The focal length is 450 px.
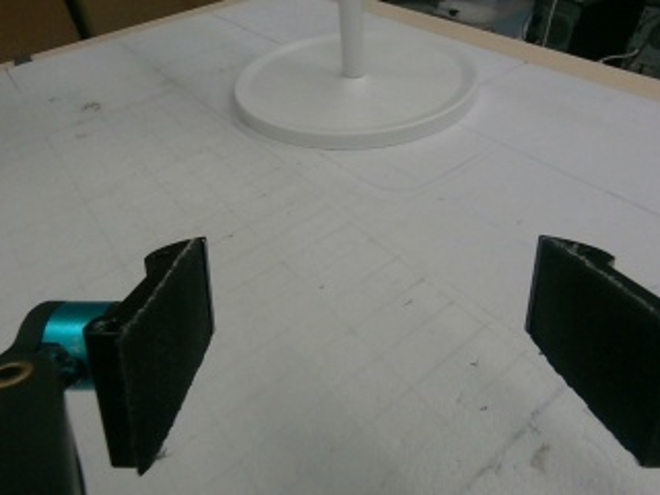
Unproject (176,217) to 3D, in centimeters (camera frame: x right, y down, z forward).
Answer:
(-9.7, -1.9, 28.0)

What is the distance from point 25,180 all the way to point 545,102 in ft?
1.310

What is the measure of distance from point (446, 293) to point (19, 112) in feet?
1.386

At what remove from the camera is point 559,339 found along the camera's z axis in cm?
9.4

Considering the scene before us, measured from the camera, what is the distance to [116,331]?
67 millimetres

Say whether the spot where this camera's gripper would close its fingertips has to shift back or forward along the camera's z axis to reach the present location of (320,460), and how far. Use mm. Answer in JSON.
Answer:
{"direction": "forward", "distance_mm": 56}

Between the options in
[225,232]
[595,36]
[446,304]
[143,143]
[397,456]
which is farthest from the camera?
[595,36]

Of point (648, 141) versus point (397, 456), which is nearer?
point (397, 456)

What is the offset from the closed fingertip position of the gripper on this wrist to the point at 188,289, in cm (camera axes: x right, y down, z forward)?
(-3.7, 0.2, -1.9)

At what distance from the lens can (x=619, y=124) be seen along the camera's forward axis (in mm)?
322

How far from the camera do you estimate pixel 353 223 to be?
0.866ft

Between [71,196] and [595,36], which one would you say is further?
[595,36]

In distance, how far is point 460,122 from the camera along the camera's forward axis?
1.113 ft

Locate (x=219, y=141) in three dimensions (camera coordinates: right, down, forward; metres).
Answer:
(-0.085, -0.082, 0.345)

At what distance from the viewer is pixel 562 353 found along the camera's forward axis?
9.3cm

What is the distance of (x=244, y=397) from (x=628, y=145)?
294 millimetres

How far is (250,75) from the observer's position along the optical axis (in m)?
0.407

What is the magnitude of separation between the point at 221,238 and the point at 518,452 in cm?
18.4

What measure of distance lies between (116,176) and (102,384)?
290mm

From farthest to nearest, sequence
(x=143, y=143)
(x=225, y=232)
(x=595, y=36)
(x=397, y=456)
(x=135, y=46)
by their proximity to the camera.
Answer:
1. (x=595, y=36)
2. (x=135, y=46)
3. (x=143, y=143)
4. (x=225, y=232)
5. (x=397, y=456)

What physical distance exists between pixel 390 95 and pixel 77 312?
1.061ft

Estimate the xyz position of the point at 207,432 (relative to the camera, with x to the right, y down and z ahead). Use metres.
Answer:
(-0.049, 0.074, 0.179)

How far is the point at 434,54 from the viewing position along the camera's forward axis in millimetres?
409

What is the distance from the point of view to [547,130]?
0.323m

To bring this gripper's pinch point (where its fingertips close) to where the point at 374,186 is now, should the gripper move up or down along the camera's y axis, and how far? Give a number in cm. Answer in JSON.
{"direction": "up", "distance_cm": 4.6}

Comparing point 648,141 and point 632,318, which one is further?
point 648,141

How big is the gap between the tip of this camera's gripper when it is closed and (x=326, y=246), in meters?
0.140
